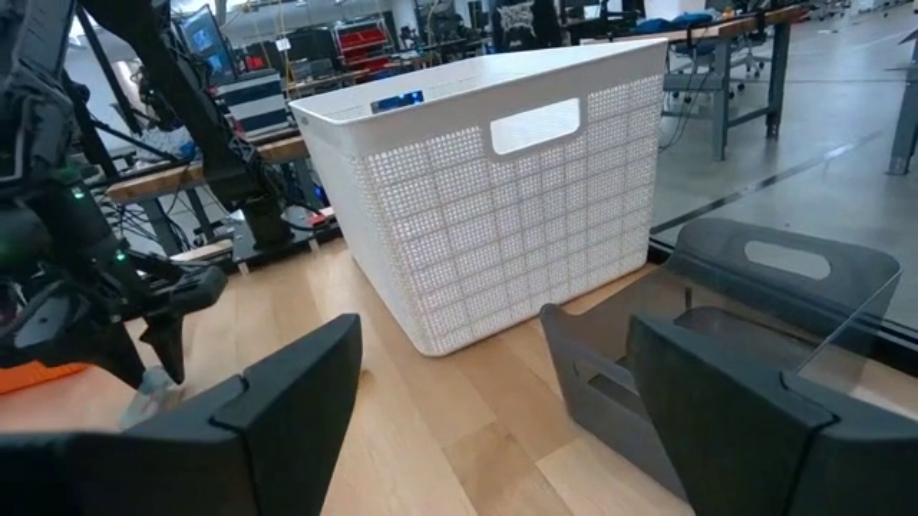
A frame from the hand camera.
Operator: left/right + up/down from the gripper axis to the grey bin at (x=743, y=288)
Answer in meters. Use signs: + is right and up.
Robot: [0.233, -0.109]
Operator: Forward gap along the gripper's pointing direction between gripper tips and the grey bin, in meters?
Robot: 0.263
